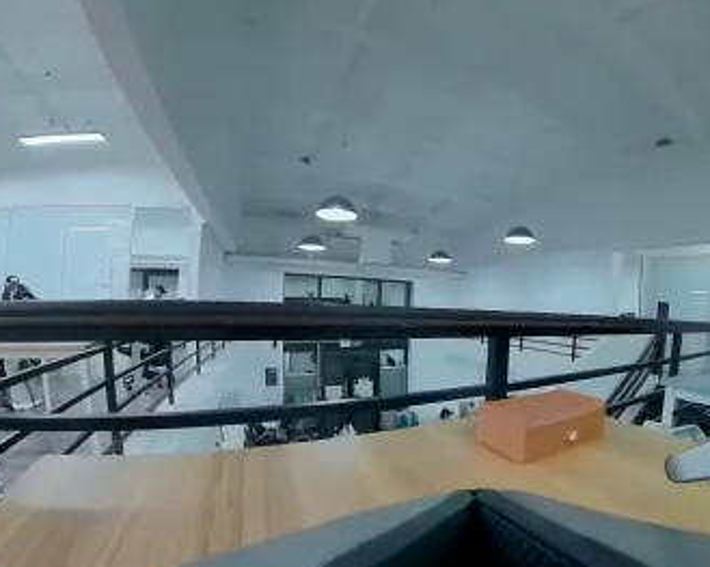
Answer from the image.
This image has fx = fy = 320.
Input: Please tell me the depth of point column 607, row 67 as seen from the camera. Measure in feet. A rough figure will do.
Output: 7 ft
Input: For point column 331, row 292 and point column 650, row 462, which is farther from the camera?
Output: Point column 331, row 292
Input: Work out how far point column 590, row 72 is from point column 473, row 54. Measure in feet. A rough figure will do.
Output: 4 ft
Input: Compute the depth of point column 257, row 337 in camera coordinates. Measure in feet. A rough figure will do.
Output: 2 ft
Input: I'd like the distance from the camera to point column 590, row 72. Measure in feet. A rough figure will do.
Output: 8 ft
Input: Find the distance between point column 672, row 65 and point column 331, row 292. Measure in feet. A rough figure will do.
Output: 21 ft
